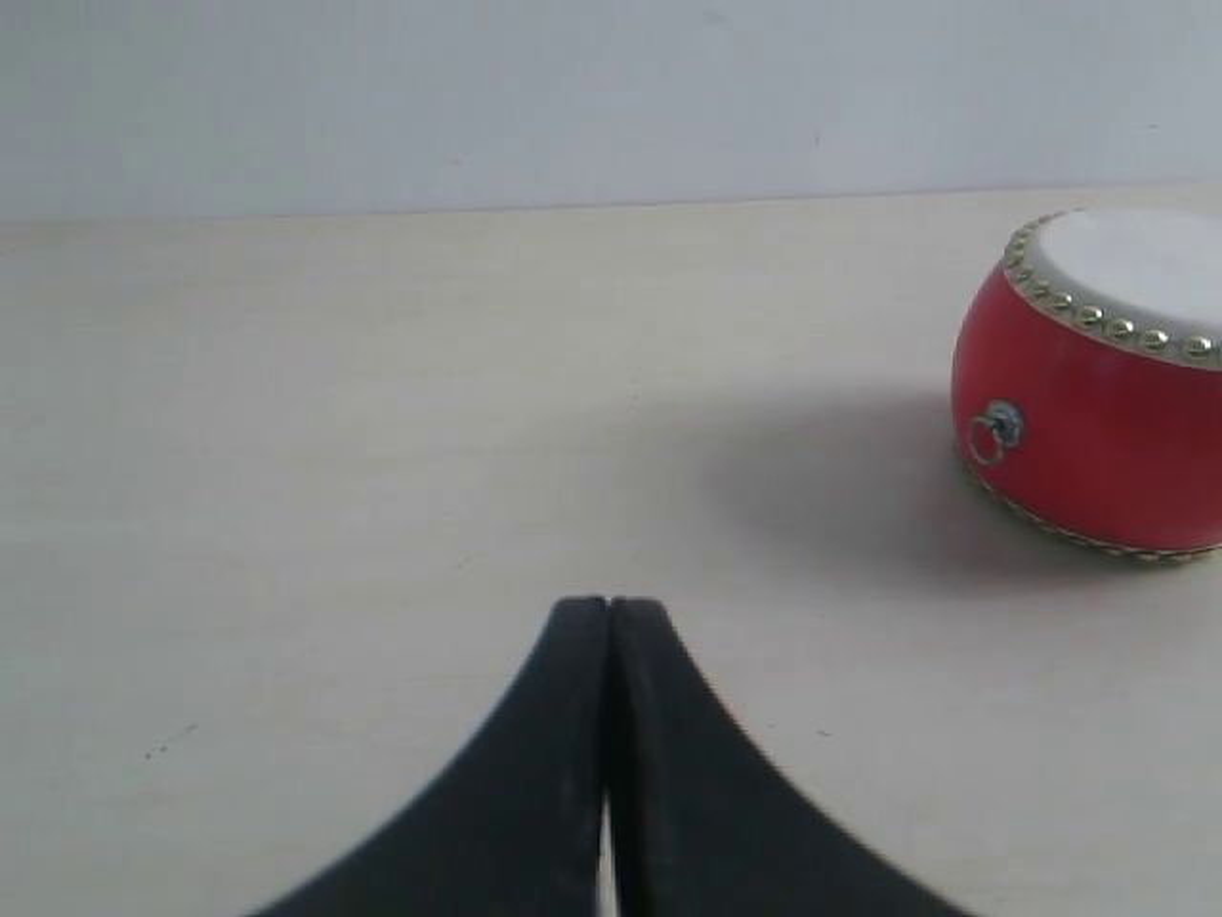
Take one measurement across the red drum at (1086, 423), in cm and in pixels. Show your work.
Real size ≈ 13.4 cm
Endpoints: (1086, 211), (1086, 543)
Size in the image = 543 - 211 = 332 px
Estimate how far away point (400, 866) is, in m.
0.063
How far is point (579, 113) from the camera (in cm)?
62.3
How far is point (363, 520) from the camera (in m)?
0.386
